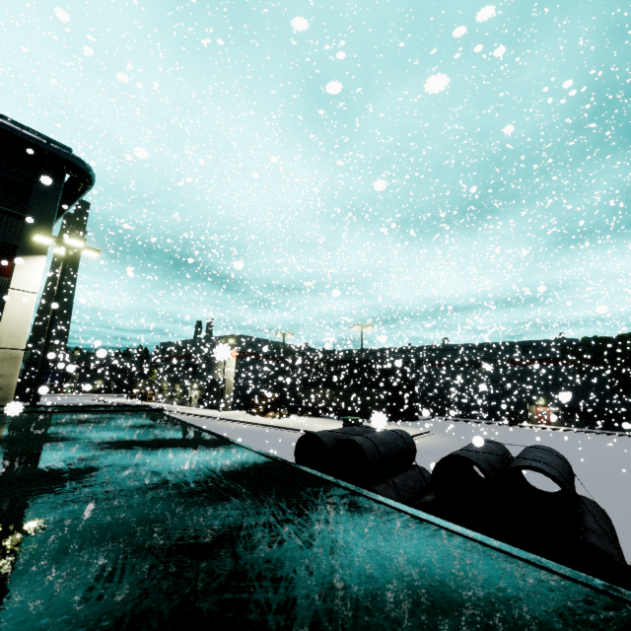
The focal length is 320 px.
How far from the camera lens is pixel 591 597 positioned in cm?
73

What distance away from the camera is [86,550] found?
0.85 meters

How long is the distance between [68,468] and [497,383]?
51.0 meters

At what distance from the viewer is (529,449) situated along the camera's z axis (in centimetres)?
557

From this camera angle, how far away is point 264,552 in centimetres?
88

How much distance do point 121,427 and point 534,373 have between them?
50.0 m

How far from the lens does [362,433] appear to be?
7.44 metres

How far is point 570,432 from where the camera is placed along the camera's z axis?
118 feet

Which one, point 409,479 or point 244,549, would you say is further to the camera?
point 409,479

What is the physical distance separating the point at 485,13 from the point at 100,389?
311ft

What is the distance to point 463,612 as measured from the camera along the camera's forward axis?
67cm

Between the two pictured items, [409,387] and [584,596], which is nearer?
[584,596]

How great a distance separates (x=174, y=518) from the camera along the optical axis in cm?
108

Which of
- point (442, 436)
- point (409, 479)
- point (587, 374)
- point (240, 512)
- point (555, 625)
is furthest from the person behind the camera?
point (587, 374)

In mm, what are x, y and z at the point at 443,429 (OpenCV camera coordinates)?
(13949, 12441, 34469)

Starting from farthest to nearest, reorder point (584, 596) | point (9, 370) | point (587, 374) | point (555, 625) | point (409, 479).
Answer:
point (587, 374) → point (9, 370) → point (409, 479) → point (584, 596) → point (555, 625)

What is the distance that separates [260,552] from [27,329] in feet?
58.5

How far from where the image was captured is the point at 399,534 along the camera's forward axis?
101cm

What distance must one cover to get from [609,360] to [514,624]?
50804 mm

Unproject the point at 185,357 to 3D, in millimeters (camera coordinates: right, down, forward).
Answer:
(-22229, 7184, 54094)

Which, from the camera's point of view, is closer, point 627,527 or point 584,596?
point 584,596

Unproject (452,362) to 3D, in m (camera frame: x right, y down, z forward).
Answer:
(20.98, 7.19, 48.47)

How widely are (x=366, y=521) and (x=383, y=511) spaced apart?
126 mm
